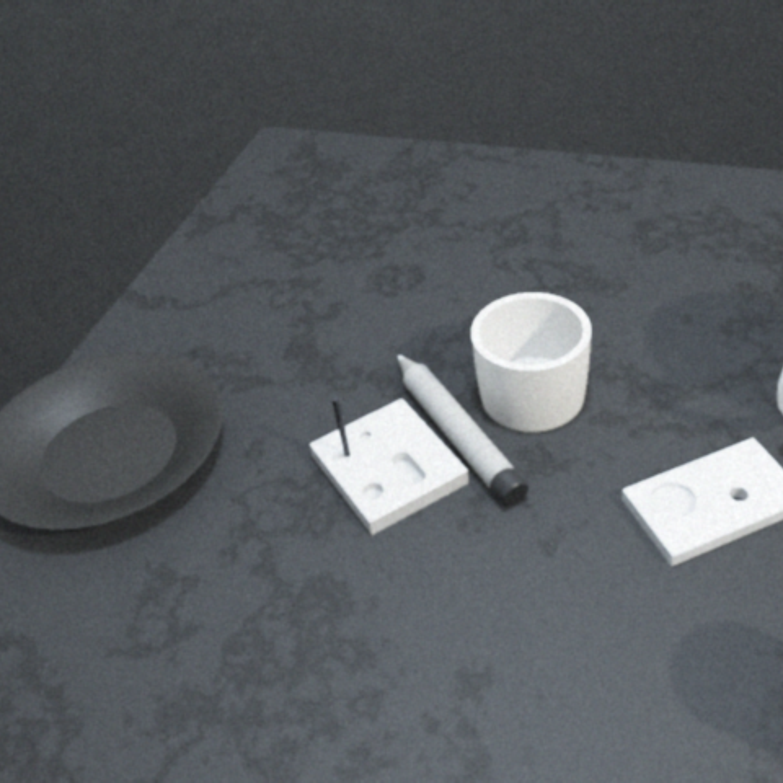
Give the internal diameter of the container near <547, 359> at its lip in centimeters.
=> 6
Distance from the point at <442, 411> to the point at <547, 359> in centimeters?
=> 8
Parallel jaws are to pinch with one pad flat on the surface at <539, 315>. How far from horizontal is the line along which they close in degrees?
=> 2
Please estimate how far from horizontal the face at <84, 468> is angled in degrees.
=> 0
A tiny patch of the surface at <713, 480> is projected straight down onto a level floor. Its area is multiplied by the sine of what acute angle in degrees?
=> 90
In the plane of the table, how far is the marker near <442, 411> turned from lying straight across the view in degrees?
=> 63
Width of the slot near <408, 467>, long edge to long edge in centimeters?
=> 1
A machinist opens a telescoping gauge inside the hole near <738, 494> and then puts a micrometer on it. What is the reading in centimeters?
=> 1
